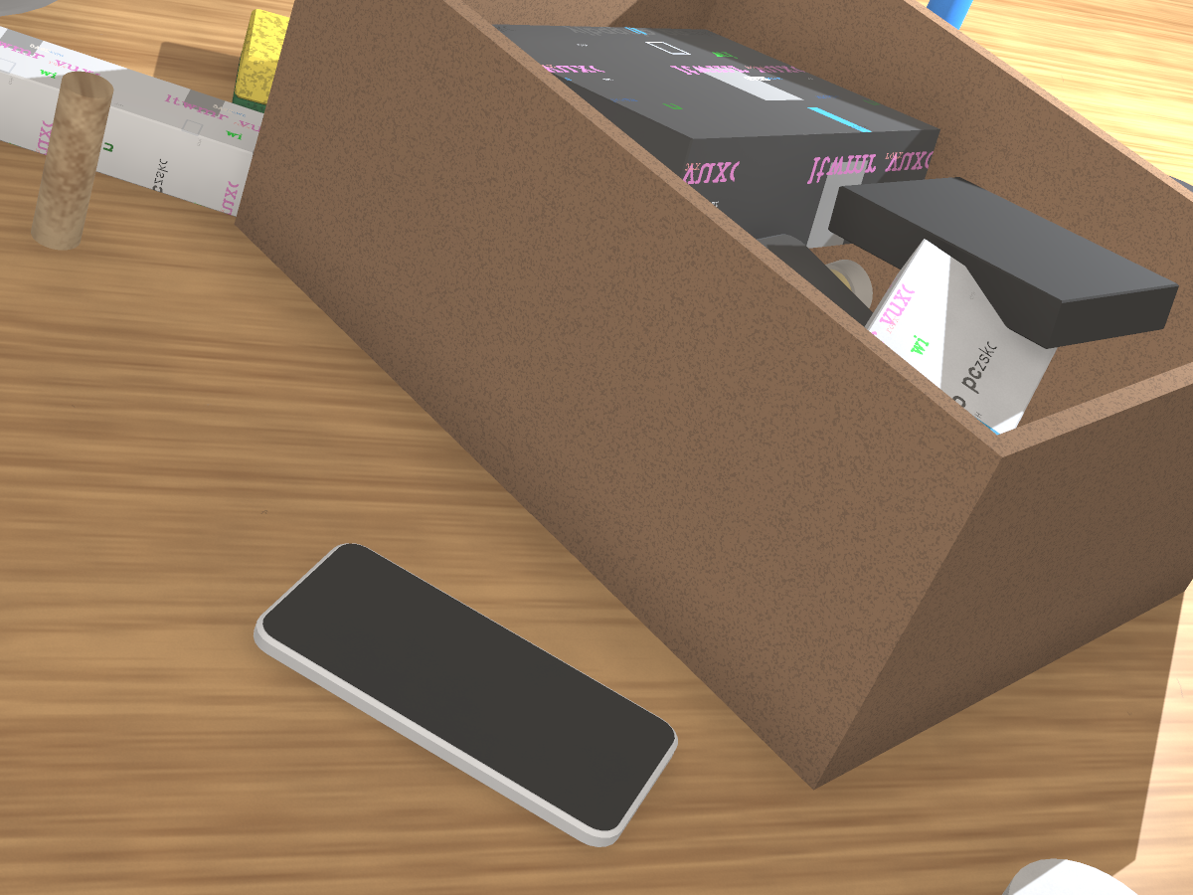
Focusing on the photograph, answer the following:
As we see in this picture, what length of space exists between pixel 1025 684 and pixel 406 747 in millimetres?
303

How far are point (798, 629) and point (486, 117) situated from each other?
0.815 ft

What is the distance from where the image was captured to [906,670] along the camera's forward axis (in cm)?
77.1

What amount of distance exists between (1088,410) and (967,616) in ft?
0.314

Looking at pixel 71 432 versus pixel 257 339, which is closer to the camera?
pixel 71 432

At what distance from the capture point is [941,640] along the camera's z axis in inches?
30.63

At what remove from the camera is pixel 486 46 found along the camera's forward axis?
0.826 m

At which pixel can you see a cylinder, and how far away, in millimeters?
(72, 159), 879 millimeters

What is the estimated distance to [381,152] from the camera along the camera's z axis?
0.885 metres

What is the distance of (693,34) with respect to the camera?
42.04 inches

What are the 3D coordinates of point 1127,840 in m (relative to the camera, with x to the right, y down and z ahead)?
(0.219, 0.162, 0.827)

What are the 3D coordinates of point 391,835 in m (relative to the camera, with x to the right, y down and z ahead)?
(-0.071, 0.134, 0.695)

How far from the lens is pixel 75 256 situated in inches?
35.68

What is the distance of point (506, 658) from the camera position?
775mm

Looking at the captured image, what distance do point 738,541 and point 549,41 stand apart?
0.991 ft

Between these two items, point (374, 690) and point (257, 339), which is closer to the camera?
point (374, 690)

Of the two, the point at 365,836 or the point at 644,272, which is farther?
the point at 644,272

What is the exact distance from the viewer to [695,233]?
0.769m
